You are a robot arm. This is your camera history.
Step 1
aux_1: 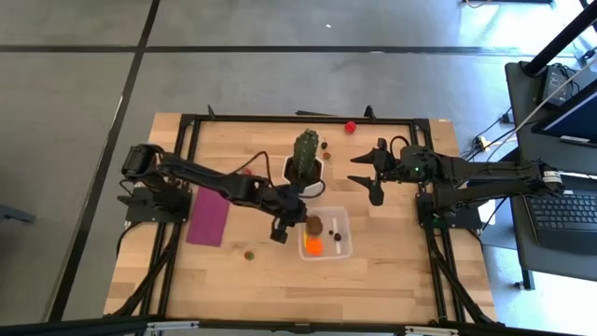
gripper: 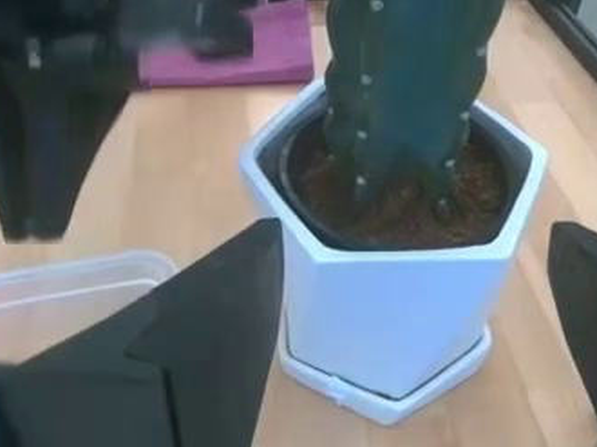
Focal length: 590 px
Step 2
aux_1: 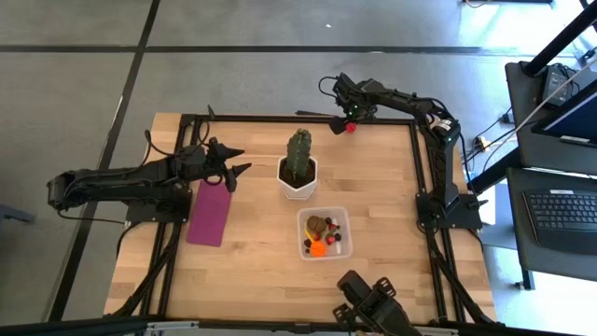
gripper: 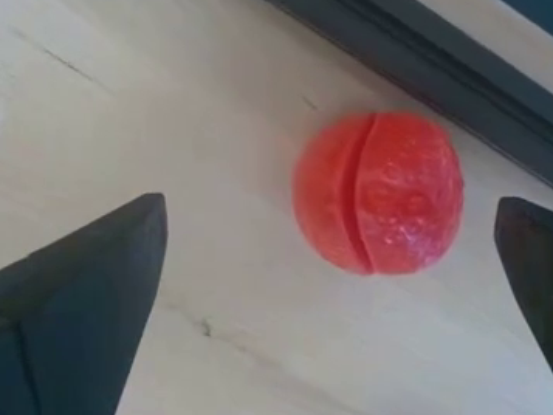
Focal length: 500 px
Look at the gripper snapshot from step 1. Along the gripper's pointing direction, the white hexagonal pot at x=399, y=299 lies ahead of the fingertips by 11.9 centimetres.
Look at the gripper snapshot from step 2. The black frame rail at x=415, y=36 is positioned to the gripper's right.
